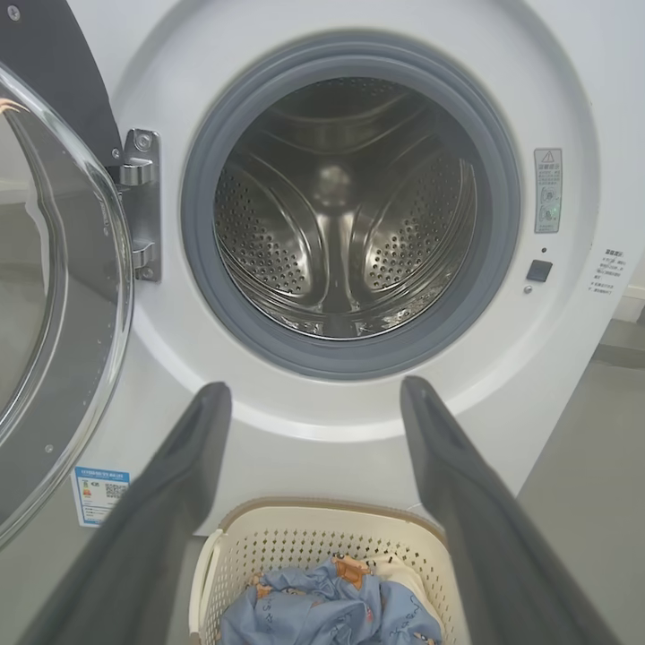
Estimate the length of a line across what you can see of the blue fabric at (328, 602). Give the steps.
Physical size: about 21.0 cm
Edges: (234, 602), (418, 602)
Size in pixels = 418 - 234 = 184 px
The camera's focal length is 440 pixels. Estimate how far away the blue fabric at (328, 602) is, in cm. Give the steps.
Distance from the camera = focal length * physical size / size in pixels = 440 * 21.0 / 184 = 50.2 cm
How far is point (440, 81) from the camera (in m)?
0.38
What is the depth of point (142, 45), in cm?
34.3
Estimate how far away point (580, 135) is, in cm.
39.8
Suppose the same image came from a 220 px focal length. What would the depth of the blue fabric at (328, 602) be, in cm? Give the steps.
Distance from the camera = focal length * physical size / size in pixels = 220 * 21.0 / 184 = 25.1 cm
